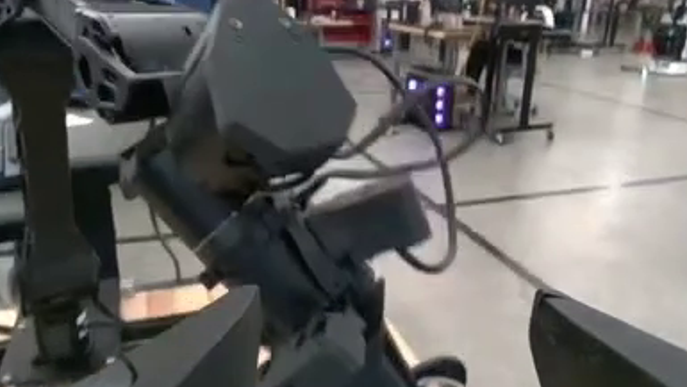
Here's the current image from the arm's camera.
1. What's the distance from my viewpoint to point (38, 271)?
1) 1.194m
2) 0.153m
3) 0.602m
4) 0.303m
3) 0.602m
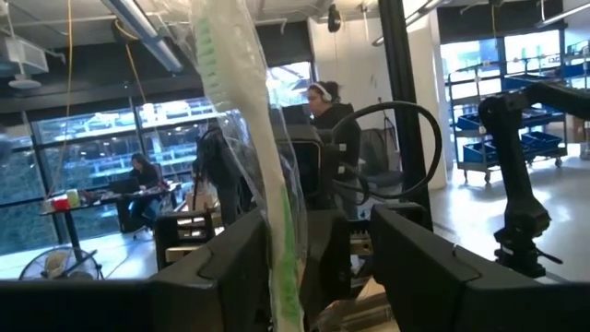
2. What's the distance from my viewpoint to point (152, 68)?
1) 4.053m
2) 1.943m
1) 4.053m
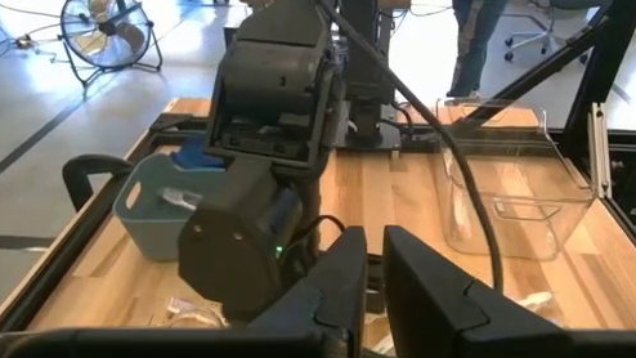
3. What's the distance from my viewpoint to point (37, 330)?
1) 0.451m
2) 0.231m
1) 0.451m
